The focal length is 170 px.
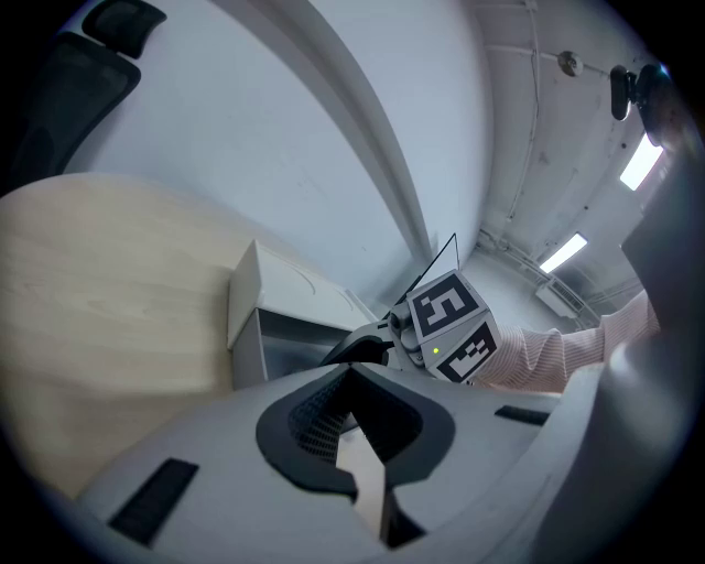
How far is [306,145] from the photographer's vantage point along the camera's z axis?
58.5 cm

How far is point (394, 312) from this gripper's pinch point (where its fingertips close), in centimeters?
8.0

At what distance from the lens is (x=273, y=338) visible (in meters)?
0.203

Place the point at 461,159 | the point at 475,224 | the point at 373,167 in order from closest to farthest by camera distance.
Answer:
the point at 373,167
the point at 461,159
the point at 475,224

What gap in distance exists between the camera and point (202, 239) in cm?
27.2

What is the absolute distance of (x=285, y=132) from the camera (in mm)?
503

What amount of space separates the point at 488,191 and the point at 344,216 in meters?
2.549

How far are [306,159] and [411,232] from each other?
1.181 m

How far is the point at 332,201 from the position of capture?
33.00 inches

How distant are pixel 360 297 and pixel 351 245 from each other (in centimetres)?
68.3

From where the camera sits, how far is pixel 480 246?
3.165m

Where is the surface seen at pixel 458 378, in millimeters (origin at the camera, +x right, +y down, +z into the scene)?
(95, 89, 118)

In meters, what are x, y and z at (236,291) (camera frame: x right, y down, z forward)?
(-0.153, 0.018, 0.195)

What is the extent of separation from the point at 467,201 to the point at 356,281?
5.235 ft

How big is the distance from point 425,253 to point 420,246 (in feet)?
0.513

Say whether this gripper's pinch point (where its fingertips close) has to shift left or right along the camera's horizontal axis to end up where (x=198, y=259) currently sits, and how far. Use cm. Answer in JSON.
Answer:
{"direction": "left", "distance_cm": 26.9}

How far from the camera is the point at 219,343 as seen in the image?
0.498ft

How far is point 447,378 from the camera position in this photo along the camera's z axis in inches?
4.53

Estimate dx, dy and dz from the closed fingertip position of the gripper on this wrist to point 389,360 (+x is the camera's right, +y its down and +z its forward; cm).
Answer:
(3.3, 3.6, 5.4)

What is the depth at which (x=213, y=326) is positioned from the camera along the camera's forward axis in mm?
161

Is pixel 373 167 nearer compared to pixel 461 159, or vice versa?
pixel 373 167

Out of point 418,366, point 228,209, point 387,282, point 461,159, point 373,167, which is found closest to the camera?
point 418,366

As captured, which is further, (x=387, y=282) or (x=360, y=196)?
(x=387, y=282)

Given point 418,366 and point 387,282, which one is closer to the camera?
point 418,366

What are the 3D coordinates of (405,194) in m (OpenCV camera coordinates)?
(0.384, -0.588, 1.065)

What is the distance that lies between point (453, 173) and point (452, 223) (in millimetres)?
652

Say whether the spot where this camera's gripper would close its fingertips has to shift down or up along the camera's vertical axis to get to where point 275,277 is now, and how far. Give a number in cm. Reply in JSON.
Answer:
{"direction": "up", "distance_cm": 5.4}
